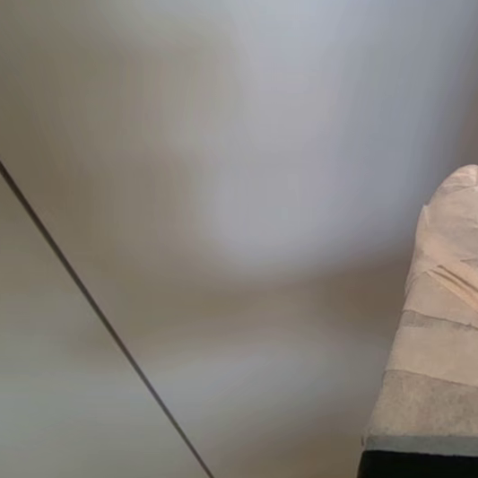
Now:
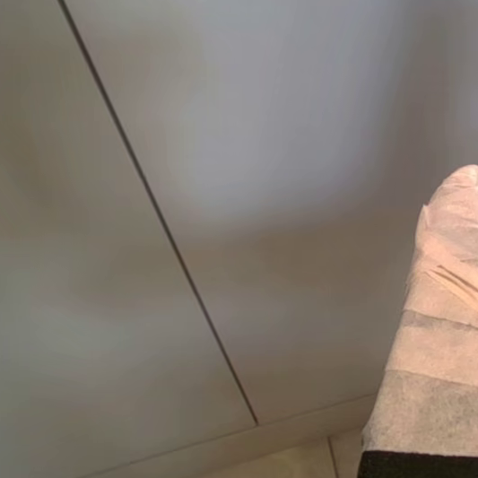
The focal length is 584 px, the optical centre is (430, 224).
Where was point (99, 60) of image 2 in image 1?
[16, 173]
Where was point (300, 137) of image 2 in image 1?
[278, 238]
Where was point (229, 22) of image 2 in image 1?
[182, 120]
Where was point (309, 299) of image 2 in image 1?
[294, 398]
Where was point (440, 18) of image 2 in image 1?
[446, 99]
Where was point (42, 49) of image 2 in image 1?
out of view
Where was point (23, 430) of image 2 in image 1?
out of view
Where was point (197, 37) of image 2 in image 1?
[142, 139]
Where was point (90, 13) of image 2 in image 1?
out of view
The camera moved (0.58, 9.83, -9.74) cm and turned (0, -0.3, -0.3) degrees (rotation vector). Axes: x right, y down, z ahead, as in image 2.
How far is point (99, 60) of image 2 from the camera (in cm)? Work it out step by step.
Same point in image 1: (16, 173)
Lens distortion: small
Corrected for the turn = (16, 173) rotated by (0, 0.3, 0.3) degrees = (21, 171)
Parallax in y = 171 - 60 = 111 px
Pixels from centre = 171 - 224 = -53 px
Depth = (focal length * move down - pixels from centre * move ahead) / parallax = (584 * 9.83 - (-53) * (-9.74)) / 111 = (5740.72 - 516.22) / 111 = 5224.5 / 111 = 47.1 cm
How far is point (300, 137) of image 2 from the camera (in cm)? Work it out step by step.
Same point in image 1: (278, 238)
Lens distortion: small
Corrected for the turn = (278, 238) rotated by (0, 0.3, 0.3) degrees = (281, 237)
Parallax in y = 237 - 137 = 100 px
Pixels from centre = 237 - 224 = 13 px
Depth = (focal length * move down - pixels from centre * move ahead) / parallax = (584 * 9.83 - 13 * (-9.74)) / 100 = (5740.72 - (-126.62)) / 100 = 5867.34 / 100 = 58.7 cm
